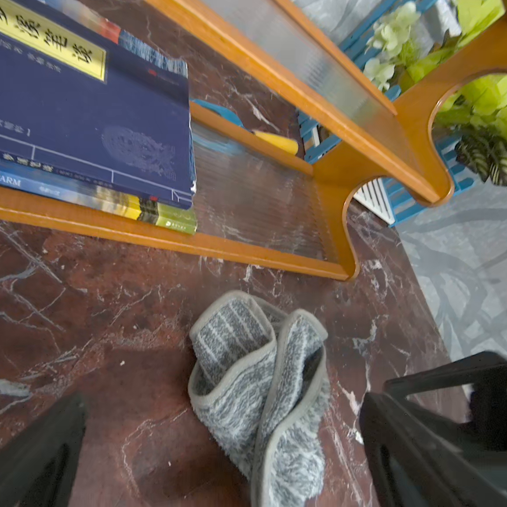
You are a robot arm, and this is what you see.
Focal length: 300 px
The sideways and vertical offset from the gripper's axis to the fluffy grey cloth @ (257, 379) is 1.0 in right and 3.7 in down.
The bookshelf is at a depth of 15.7 in.
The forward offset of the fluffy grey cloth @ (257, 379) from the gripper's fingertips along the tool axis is 3.5 in.
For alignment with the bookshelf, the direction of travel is right.
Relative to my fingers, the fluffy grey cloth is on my right.
